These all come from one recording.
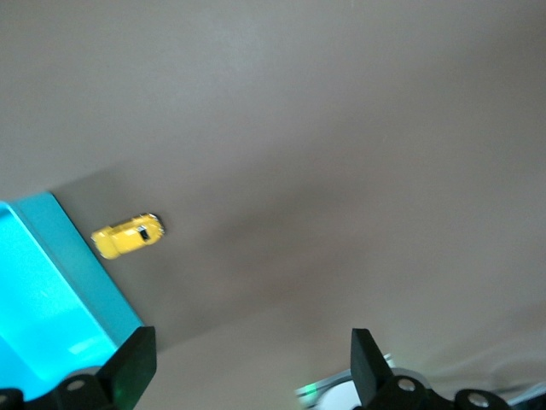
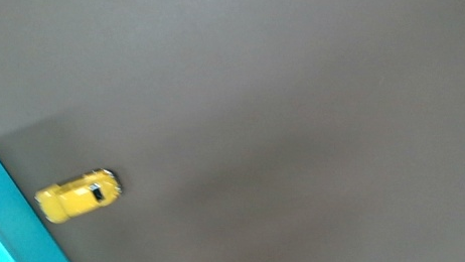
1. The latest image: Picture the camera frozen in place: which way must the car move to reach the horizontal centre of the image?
right
